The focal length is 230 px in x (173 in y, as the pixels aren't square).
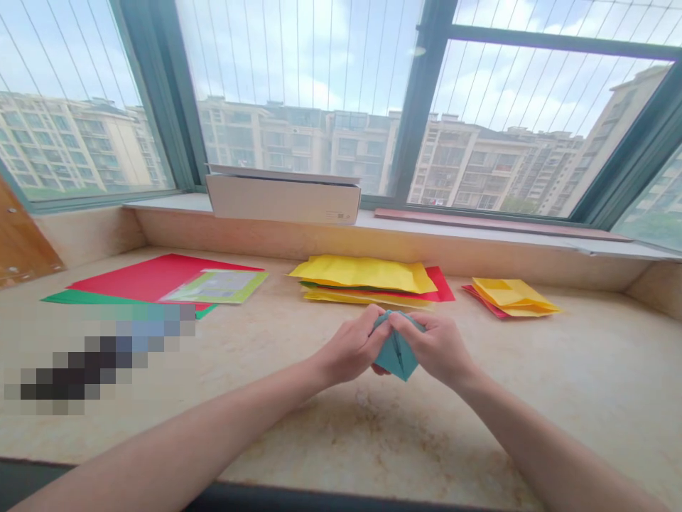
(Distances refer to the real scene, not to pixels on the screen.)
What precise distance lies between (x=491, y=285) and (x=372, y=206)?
1.672 feet

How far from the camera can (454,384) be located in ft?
0.776

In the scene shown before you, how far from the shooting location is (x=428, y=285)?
0.484 metres

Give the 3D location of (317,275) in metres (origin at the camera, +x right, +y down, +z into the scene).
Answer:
(-0.050, 0.056, 0.512)

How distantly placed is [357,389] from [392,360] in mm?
80

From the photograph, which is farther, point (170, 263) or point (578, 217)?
point (578, 217)

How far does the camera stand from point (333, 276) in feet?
1.665

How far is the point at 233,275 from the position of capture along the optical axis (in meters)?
0.588

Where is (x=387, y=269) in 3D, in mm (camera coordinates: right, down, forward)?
(120, 45, 568)

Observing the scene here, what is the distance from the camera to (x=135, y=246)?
0.730 metres

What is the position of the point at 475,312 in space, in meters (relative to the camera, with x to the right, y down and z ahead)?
(0.302, 0.168, 0.480)

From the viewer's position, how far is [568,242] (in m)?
0.571

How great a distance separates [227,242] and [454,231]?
66.6 centimetres

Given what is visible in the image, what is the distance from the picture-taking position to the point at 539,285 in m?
0.611

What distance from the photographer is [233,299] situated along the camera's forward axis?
49.3 cm

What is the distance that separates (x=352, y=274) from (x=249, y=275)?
0.878ft

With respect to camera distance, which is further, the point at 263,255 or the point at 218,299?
the point at 263,255

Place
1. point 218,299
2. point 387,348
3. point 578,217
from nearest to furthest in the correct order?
1. point 387,348
2. point 218,299
3. point 578,217

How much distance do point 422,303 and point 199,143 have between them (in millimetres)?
959

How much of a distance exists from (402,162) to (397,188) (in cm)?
11.2

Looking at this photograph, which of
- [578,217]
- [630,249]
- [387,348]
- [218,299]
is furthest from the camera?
[578,217]

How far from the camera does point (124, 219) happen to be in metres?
0.675

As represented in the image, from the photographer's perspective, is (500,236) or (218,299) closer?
(218,299)
